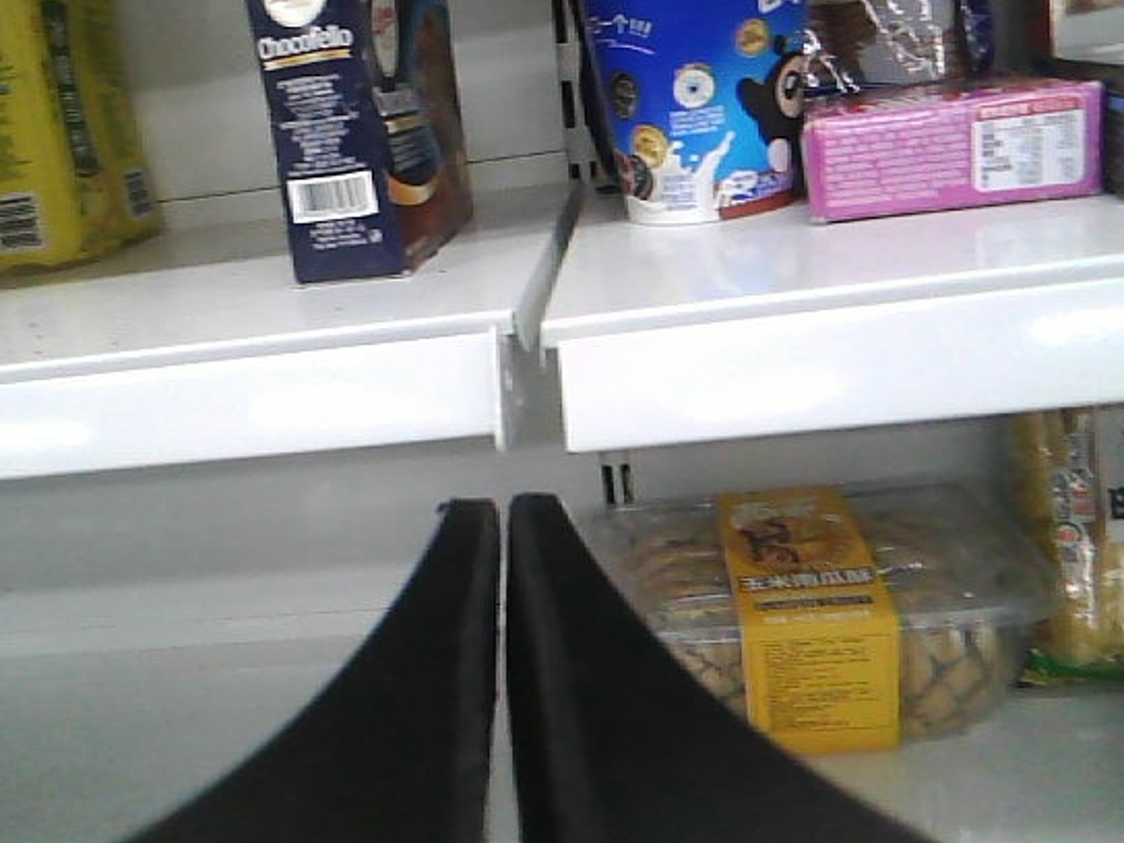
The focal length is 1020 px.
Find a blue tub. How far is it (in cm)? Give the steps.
Pixel: (703, 63)
Edge pixels: (595, 75), (807, 54)
Size in the image = √((807 - 595)² + (75 - 54)²) = 213 px
Real size ≈ 7.8 cm
Depth = focal length × real size / size in the image = 1020 × 7.8 / 213 = 37.4 cm
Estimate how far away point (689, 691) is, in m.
0.077
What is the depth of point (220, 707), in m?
0.662
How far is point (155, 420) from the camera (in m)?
0.298
